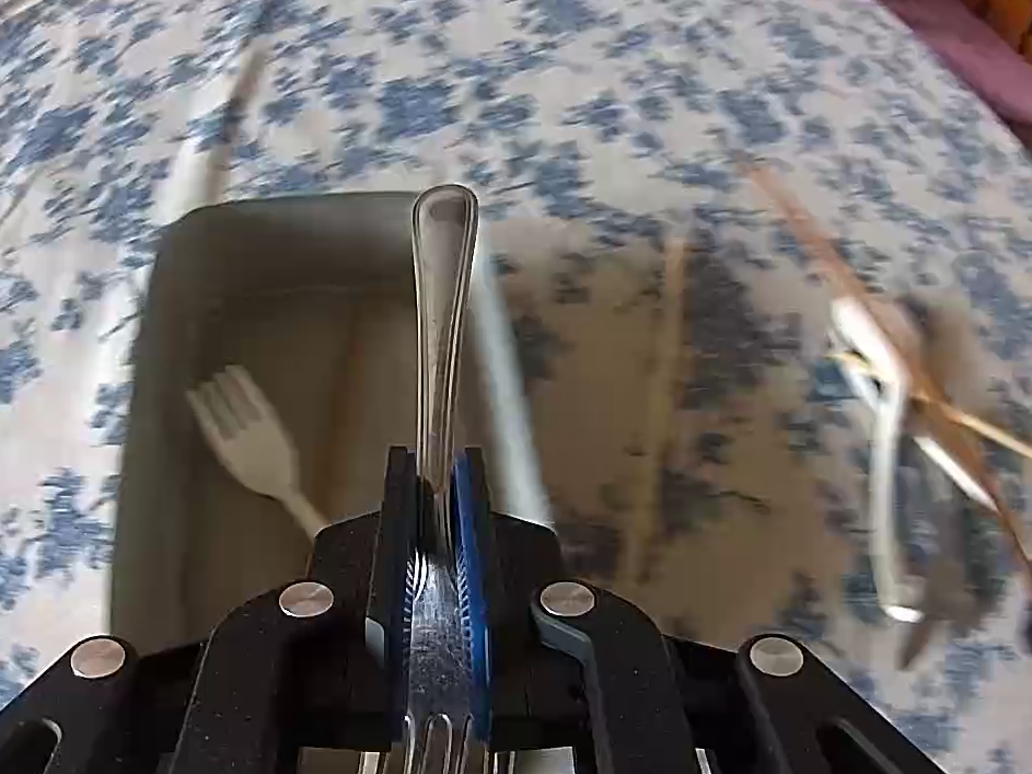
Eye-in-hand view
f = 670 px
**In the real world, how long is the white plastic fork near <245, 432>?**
62 millimeters

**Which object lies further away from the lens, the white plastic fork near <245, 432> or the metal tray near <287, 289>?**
the metal tray

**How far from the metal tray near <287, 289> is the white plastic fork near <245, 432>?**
74 millimeters

